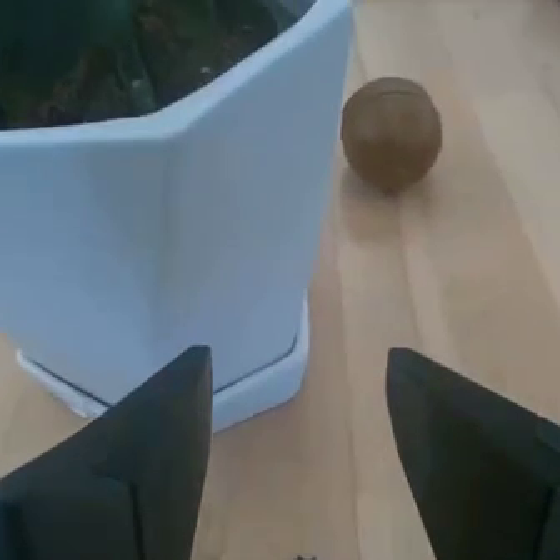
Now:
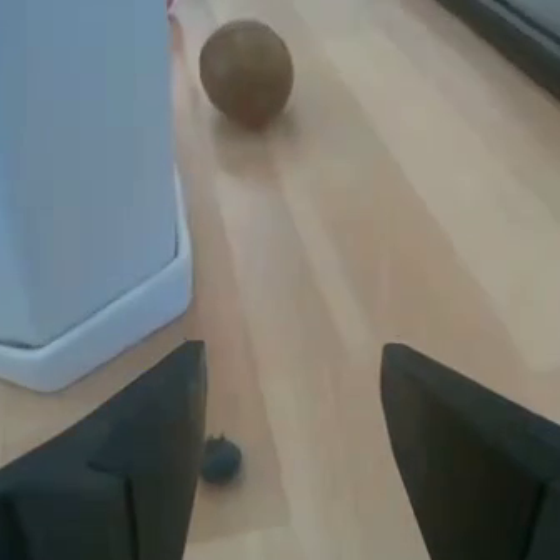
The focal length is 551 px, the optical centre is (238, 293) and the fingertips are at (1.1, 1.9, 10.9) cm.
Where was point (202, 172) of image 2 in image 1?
[328, 240]
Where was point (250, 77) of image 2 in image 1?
[395, 145]
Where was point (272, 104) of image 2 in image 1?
[413, 171]
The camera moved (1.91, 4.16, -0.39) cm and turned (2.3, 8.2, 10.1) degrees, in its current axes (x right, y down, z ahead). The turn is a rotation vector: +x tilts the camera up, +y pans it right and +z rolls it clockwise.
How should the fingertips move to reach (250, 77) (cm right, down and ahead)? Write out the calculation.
In image 1: (395, 145)
Lens distortion: small
Corrected for the turn = (395, 145) rotated by (-2.3, -8.2, -10.1) degrees = (287, 154)
Parallax in y = 154 - 77 = 77 px
Pixels from centre = 154 - 293 = -139 px
Depth = (focal length × move down - pixels from centre × move ahead) / parallax = (551 × 4.16 - (-139) × (-0.39)) / 77 = (2292.16 - 54.21) / 77 = 2237.95 / 77 = 29.1 cm
Right of the camera = (x - centre x) × depth / focal length = (250 - 238) × 29.1 / 551 = 0.6 cm
Down from the camera = (y - centre y) × depth / focal length = (77 - 293) × 29.1 / 551 = -11.4 cm
Offset = (right, down, depth) - fingertips = (0.6, -11.4, 29.1) - (1.1, 1.9, 10.9) = (-0.5, -13.3, 18.2) cm
Between the fingers? no
